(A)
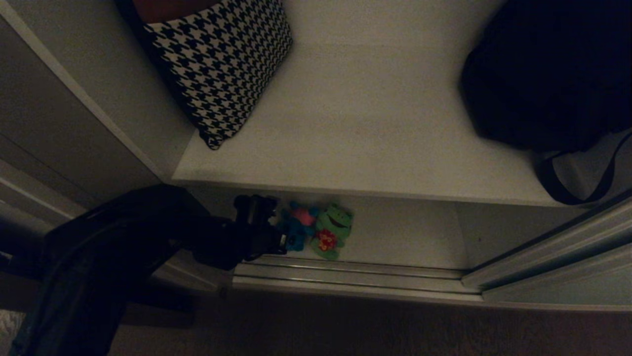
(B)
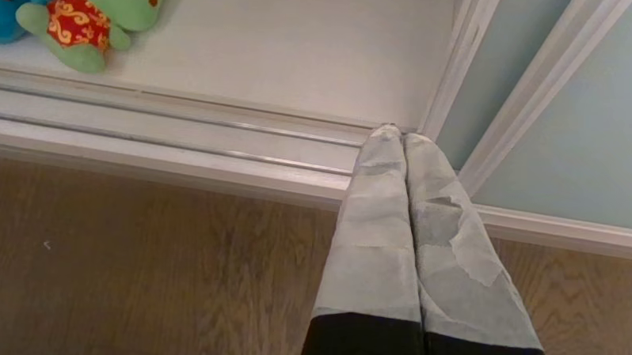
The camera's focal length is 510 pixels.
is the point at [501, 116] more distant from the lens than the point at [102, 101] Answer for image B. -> no
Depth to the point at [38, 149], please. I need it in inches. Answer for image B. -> 29.6
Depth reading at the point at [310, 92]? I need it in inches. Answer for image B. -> 29.0
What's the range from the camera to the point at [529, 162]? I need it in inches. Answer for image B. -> 20.0
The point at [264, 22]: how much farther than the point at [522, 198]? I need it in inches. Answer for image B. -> 6.5
